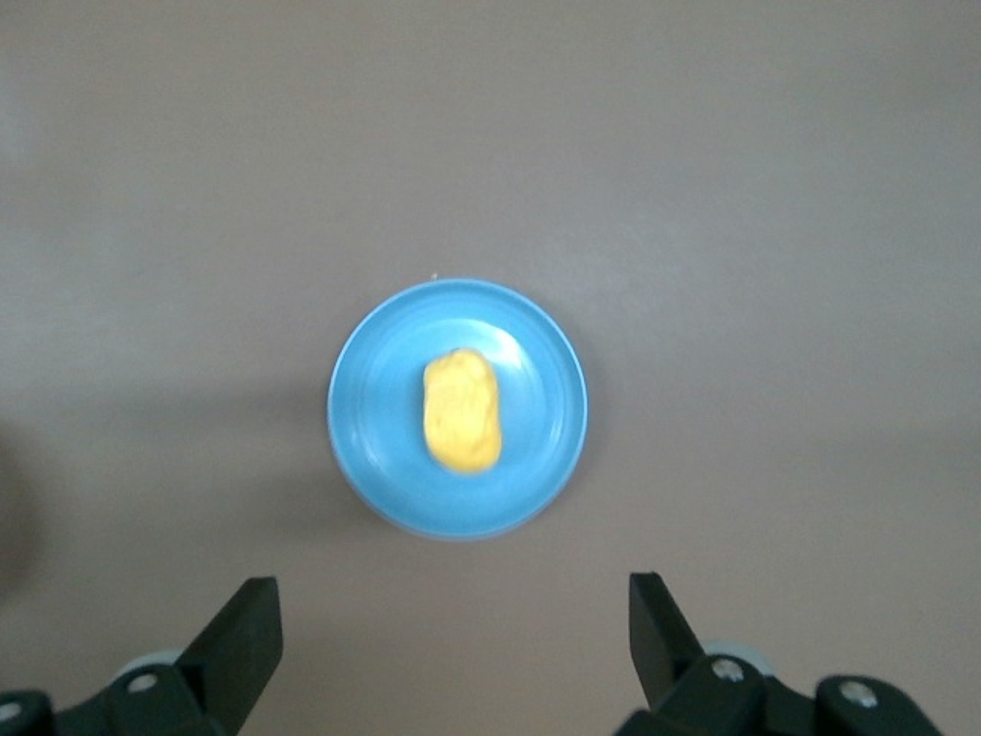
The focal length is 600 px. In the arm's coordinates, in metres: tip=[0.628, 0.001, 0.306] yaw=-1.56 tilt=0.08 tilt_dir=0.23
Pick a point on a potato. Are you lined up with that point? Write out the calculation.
Potato: at (463, 413)
Where the gripper would land: (482, 437)
Error right in the picture ≈ -0.014 m
Error up in the picture ≈ 0.018 m
Picture right, in the arm's axes = (cos(yaw), sin(yaw)) = (cos(-1.56), sin(-1.56)) = (0.011, -1.000)
Picture up, in the arm's axes = (-sin(yaw), cos(yaw)) = (1.000, 0.011)
Move = error right × picture right + error up × picture up = -0.014 × (0.011, -1.000) + 0.018 × (1.000, 0.011) = (0.018, 0.014) m
Target = tip + move = (0.628, 0.001) + (0.018, 0.014) = (0.646, 0.015) m
Length of the move = √(0.018² + 0.014²) = 0.023 m
Lined up (within 0.02 m)? 0.023 ≥ 0.02, so no
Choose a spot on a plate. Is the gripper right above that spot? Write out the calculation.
Plate: at (368, 460)
Where the gripper would land: (482, 437)
Error right in the picture ≈ -0.090 m
Error up in the picture ≈ -0.021 m
Picture right, in the arm's axes = (cos(yaw), sin(yaw)) = (cos(-1.56), sin(-1.56)) = (0.011, -1.000)
Picture up, in the arm's axes = (-sin(yaw), cos(yaw)) = (1.000, 0.011)
Move = error right × picture right + error up × picture up = -0.090 × (0.011, -1.000) + (-0.021) × (1.000, 0.011) = (-0.022, 0.090) m
Target = tip + move = (0.628, 0.001) + (-0.022, 0.090) = (0.606, 0.091) m
Length of the move = √((-0.022)² + 0.090²) = 0.093 m
Lined up (within 0.02 m)? 0.093 ≥ 0.02, so no
